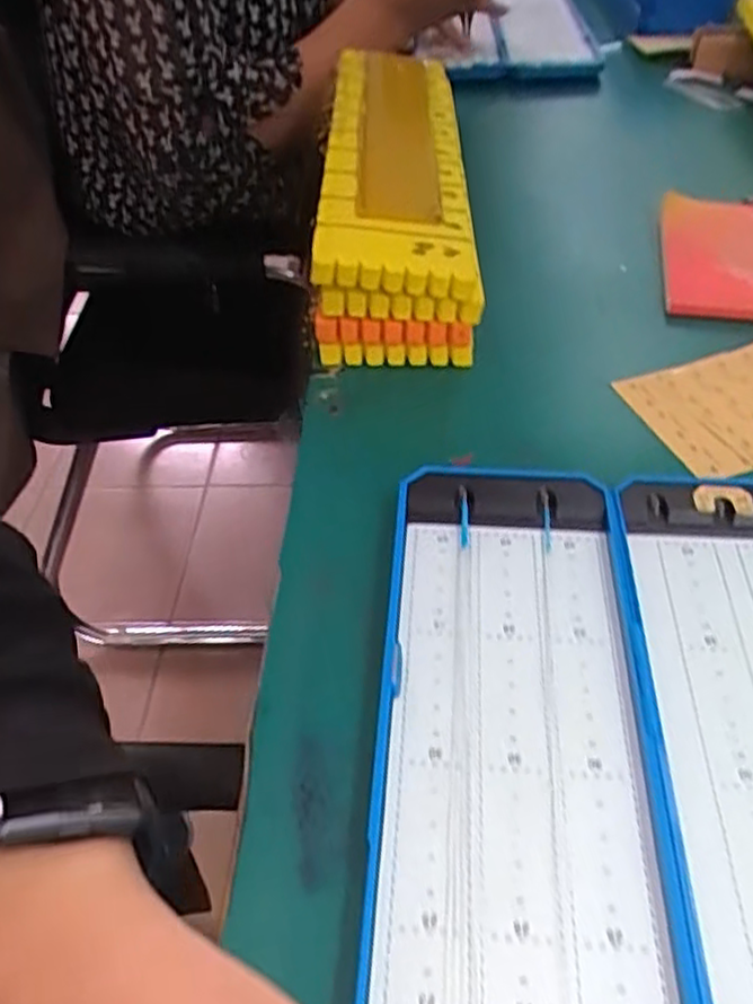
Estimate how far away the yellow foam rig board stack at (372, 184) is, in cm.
51.7
